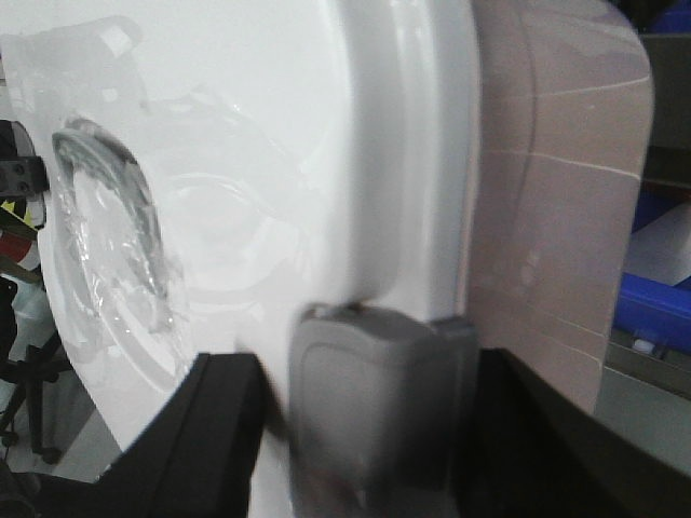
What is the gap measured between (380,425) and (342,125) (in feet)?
0.153

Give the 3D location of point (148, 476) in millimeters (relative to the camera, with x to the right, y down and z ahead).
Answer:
(-26, 32, 72)

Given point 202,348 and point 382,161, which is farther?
point 202,348

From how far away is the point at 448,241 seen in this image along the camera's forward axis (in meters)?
0.087

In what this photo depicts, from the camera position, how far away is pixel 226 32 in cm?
9.8

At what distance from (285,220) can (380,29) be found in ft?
0.117

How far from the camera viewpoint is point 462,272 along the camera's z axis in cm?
9.0

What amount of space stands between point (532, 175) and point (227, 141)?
6.4 centimetres

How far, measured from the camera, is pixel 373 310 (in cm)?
9.0

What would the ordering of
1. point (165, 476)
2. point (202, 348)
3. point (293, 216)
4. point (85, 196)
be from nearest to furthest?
point (165, 476), point (293, 216), point (202, 348), point (85, 196)

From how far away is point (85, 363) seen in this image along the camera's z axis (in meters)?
0.276

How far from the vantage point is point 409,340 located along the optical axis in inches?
3.15

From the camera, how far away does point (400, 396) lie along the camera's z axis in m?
0.081

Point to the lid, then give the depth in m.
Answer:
[109,239], 0.173 m

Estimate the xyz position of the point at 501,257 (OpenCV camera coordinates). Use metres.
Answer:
(0.034, 0.004, 0.117)

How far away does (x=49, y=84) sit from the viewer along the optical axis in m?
0.189

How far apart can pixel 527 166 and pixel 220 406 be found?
77mm

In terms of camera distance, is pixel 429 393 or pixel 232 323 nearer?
pixel 429 393
